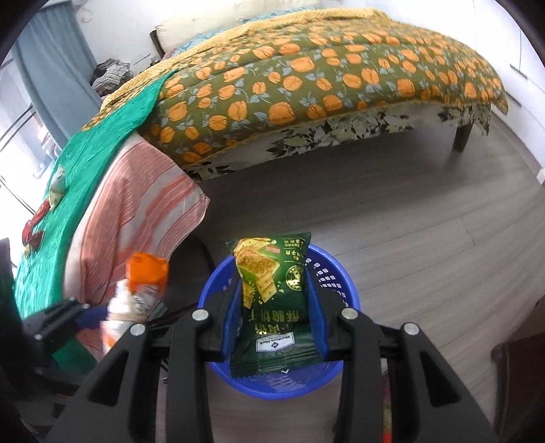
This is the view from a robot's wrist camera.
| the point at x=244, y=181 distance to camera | 31.8 inches |
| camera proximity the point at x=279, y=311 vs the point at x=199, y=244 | the point at x=279, y=311 |
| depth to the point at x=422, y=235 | 20.1 inches |
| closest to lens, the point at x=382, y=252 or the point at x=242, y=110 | the point at x=242, y=110 |
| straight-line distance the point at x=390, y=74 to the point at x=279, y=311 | 19.6 inches |
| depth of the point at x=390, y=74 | 12.3 inches |
